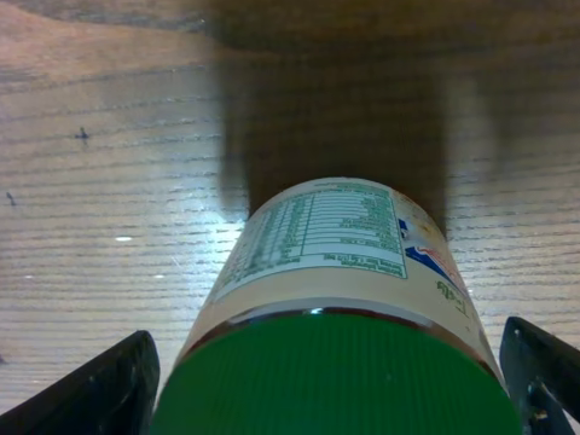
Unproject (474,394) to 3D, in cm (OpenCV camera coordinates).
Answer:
(2.7, 2.6, 5.5)

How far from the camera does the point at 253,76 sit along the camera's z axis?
107mm

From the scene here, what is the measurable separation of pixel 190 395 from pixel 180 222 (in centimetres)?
7.9

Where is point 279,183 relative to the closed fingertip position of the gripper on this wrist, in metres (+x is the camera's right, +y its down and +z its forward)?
(-0.010, -0.045, 0.025)

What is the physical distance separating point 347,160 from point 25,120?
0.097 meters

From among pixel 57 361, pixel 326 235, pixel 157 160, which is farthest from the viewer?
pixel 57 361

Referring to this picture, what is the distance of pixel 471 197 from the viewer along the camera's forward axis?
4.40 inches

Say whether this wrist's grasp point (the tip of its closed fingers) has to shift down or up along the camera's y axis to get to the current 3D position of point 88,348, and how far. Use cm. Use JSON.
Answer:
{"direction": "down", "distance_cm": 1.8}

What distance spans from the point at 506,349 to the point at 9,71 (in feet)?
0.490

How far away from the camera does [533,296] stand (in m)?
0.123

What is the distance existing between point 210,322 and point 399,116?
0.072m

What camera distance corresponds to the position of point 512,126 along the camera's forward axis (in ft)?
0.332

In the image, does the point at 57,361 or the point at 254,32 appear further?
the point at 57,361

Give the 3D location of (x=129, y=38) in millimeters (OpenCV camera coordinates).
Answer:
(-42, -48, 107)

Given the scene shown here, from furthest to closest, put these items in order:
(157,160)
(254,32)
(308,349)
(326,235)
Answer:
(157,160) > (254,32) > (326,235) > (308,349)

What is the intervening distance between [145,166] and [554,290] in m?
0.136

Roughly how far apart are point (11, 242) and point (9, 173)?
1.08 inches

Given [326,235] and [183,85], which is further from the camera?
[183,85]

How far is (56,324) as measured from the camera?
160mm

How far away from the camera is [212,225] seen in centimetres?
12.9

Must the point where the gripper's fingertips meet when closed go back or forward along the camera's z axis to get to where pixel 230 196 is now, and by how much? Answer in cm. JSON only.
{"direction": "forward", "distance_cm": 2.9}

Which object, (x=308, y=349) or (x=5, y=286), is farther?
(x=5, y=286)

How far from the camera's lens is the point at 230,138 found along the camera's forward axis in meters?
0.115

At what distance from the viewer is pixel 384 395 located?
5.1cm

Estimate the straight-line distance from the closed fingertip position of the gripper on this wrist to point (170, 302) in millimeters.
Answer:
72

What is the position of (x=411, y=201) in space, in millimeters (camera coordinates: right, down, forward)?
(35, -5, 110)

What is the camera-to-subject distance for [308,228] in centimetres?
8.3
